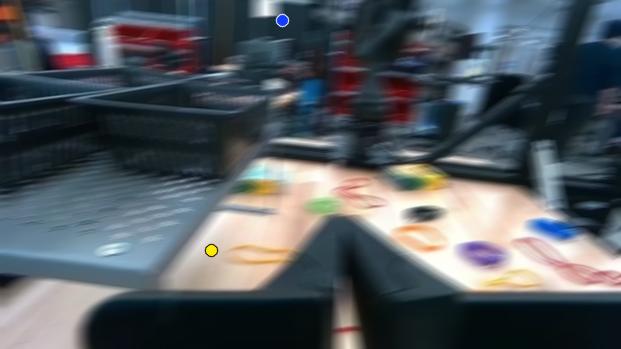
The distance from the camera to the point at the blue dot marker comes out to 146.2 inches.
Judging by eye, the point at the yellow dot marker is 14.9 inches from the camera.
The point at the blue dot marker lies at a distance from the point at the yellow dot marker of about 152.4 inches.
